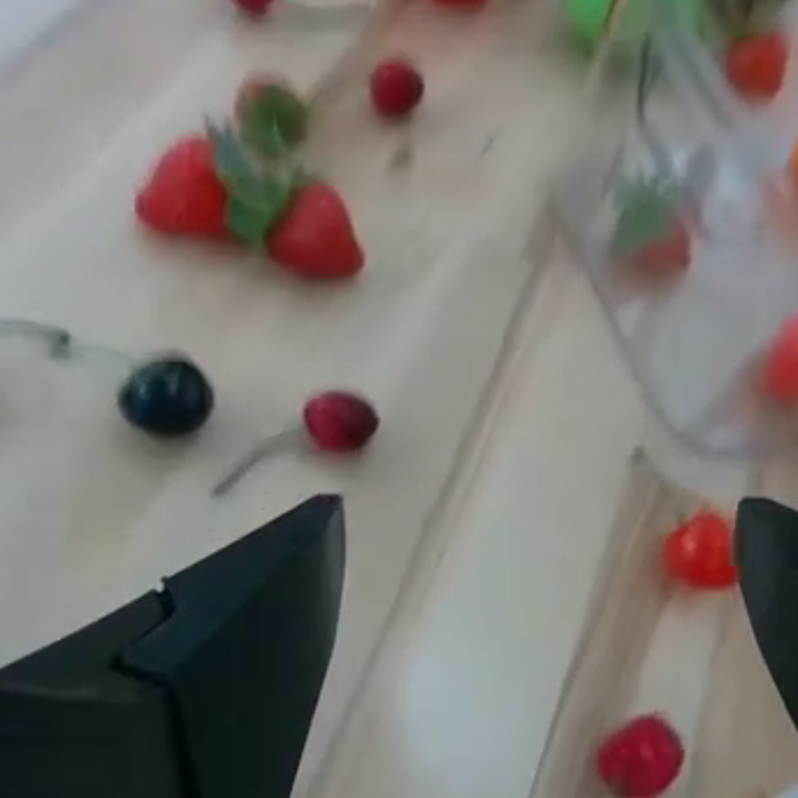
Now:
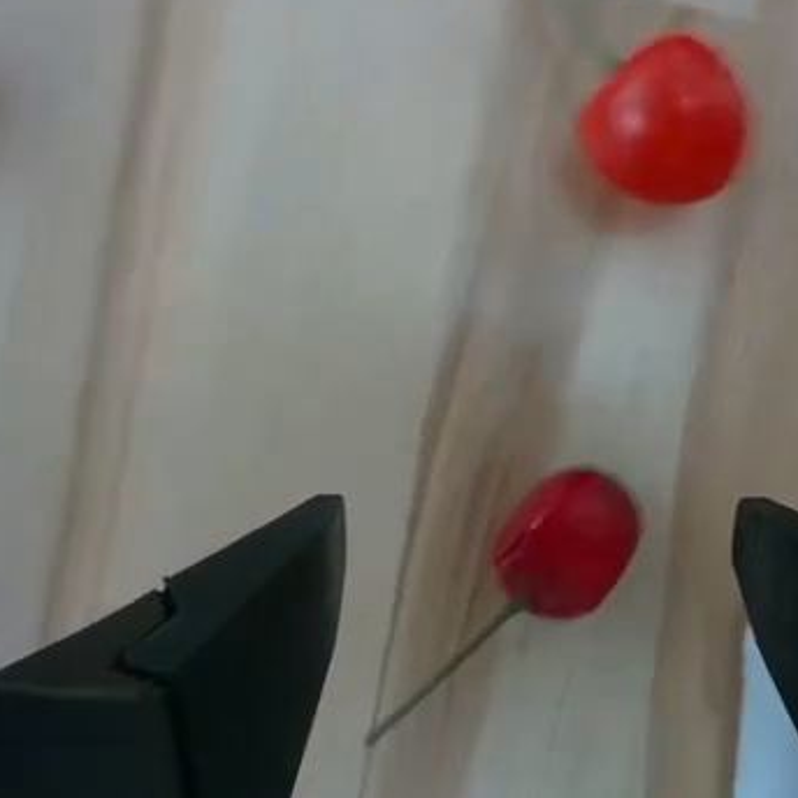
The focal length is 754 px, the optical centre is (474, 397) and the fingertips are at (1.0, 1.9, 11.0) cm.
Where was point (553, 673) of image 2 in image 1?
out of view
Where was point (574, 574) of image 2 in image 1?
[639, 782]
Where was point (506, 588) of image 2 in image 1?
[603, 783]
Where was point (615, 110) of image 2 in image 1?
[683, 541]
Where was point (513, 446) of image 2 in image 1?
[606, 711]
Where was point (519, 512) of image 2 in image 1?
[609, 744]
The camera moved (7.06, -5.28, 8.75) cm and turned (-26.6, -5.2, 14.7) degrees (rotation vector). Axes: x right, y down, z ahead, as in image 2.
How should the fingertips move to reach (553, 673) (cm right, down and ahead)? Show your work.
Match in image 1: out of view, so can't triangulate
Depth by eye ~ 12.9 cm
Right of the camera = (x - centre x) * depth / focal length = (553 - 474) * 12.9 / 754 = 1.4 cm
Down from the camera = (y - centre y) * depth / focal length = (673 - 397) * 12.9 / 754 = 4.7 cm
Offset = (right, down, depth) - fingertips = (1.4, 4.7, 12.9) - (1.0, 1.9, 11.0) = (0.4, 2.8, 1.9) cm
Would closing now pinch that exact spot? no
